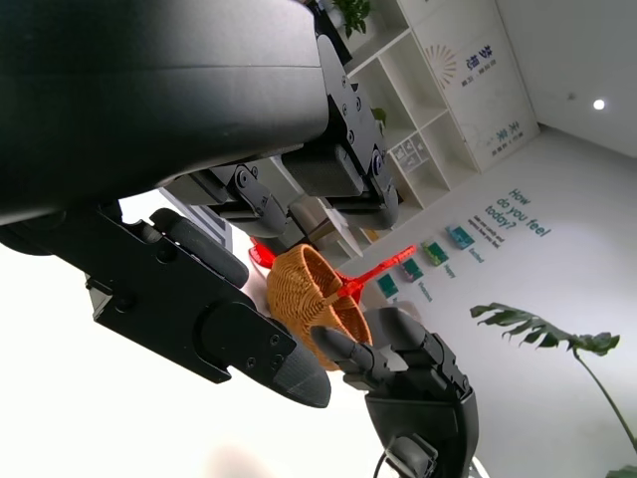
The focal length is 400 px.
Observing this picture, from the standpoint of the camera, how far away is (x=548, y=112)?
358.1cm

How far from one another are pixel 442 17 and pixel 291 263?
3446mm

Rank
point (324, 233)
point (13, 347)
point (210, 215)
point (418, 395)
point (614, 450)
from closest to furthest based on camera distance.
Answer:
point (13, 347)
point (418, 395)
point (210, 215)
point (614, 450)
point (324, 233)

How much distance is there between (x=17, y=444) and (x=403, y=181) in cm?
412.8

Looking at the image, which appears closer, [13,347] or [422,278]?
[13,347]

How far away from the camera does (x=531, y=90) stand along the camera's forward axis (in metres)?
3.599

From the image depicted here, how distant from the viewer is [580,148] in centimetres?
346.2

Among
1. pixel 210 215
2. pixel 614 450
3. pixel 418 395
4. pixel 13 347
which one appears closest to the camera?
pixel 13 347

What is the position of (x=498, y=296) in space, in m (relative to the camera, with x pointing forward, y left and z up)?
(3.067, -1.358, -0.448)

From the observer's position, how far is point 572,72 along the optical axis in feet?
9.889

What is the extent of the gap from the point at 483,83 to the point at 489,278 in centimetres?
178.3

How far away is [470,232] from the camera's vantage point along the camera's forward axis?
11.862ft

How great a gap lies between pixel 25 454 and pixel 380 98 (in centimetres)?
395.4

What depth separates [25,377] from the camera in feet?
0.695

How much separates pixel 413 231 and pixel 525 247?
1.130 meters

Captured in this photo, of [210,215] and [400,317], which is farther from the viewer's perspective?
[210,215]

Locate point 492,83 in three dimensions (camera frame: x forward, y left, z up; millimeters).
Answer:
(3589, -1540, 1428)

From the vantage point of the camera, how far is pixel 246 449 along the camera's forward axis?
329 mm

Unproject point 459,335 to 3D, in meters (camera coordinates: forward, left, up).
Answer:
(3.053, -1.050, -0.747)

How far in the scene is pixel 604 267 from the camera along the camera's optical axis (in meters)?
2.736

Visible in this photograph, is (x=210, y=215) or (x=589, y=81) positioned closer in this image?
(x=210, y=215)

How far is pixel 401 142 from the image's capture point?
12.487ft

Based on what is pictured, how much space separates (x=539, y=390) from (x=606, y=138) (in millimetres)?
2104
